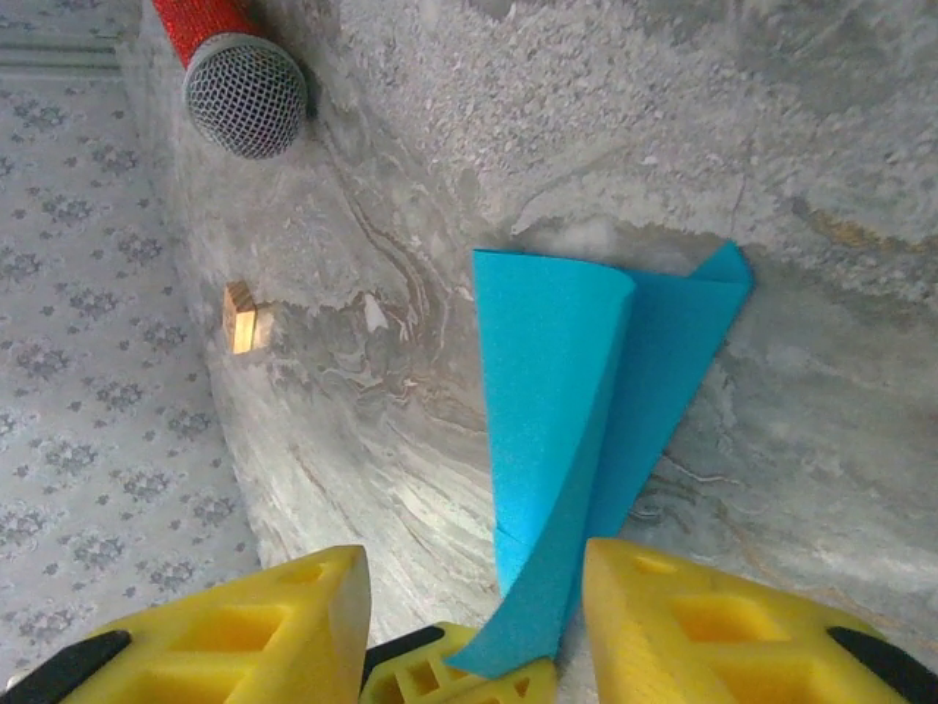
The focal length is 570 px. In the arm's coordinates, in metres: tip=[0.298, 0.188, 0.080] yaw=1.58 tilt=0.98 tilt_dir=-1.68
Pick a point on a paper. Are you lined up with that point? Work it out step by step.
Paper: pixel (586, 396)
Where the gripper would land, going straight down: (719, 450)
Offset right in the image ≈ -0.037 m
Offset up in the image ≈ 0.001 m
Image right, in the arm's axes = (cos(yaw), sin(yaw)) = (cos(1.58), sin(1.58)) = (-0.009, 1.000)
Image up, in the arm's axes = (-sin(yaw), cos(yaw)) = (-1.000, -0.009)
Move = offset right × image right + offset up × image up = -0.037 × (-0.009, 1.000) + 0.001 × (-1.000, -0.009) = (-0.001, -0.037) m
New position = tip + move = (0.298, 0.188) + (-0.001, -0.037) = (0.297, 0.151) m
Distance to move = √((-0.001)² + (-0.037)²) = 0.037 m
Lined up (within 0.02 m)? 0.037 ≥ 0.02, so no
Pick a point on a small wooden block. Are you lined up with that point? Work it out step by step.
Small wooden block: pixel (242, 319)
Where the gripper would land, going straight down: (719, 450)
Offset right in the image ≈ -0.378 m
Offset up in the image ≈ -0.052 m, after correcting for the viewing angle (in raw pixels, the point is above the landing spot)
Image right, in the arm's axes = (cos(yaw), sin(yaw)) = (cos(1.58), sin(1.58)) = (-0.009, 1.000)
Image up, in the arm's axes = (-sin(yaw), cos(yaw)) = (-1.000, -0.009)
Move = offset right × image right + offset up × image up = -0.378 × (-0.009, 1.000) + (-0.052) × (-1.000, -0.009) = (0.055, -0.378) m
New position = tip + move = (0.298, 0.188) + (0.055, -0.378) = (0.353, -0.190) m
Distance to move = √(0.055² + (-0.378)²) = 0.382 m
Lined up (within 0.02 m)? 0.382 ≥ 0.02, so no
